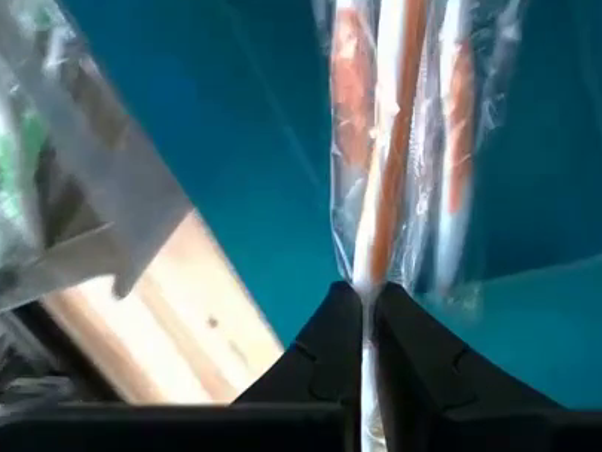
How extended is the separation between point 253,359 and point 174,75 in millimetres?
180

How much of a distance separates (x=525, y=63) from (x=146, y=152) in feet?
0.420

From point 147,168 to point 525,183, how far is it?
0.136m

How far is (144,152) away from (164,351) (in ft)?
0.592

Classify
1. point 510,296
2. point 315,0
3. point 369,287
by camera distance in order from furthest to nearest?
point 510,296 → point 315,0 → point 369,287

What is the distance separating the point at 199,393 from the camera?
30.7 centimetres

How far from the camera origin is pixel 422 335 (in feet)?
0.260

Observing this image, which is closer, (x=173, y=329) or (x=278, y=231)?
(x=278, y=231)

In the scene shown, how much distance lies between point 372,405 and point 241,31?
0.140 meters

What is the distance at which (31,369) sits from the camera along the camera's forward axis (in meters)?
0.312

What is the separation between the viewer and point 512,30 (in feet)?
0.508

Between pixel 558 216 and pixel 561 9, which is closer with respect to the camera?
pixel 561 9

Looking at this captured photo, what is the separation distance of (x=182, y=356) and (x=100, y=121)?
19.2 centimetres

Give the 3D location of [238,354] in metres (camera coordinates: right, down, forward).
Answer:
(-0.036, 0.075, 0.280)

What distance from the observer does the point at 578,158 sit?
16.8 cm

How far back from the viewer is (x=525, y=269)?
7.68 inches

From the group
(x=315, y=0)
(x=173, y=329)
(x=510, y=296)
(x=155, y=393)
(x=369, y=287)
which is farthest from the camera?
(x=155, y=393)

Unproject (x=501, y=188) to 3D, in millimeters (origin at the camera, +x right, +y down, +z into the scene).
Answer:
(77, -15, 182)

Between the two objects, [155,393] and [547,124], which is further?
[155,393]

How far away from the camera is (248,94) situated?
17.6 centimetres

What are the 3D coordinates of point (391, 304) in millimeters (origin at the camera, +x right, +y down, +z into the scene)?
(18, 15, 94)

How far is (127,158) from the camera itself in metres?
0.146

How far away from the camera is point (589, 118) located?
16.0 cm
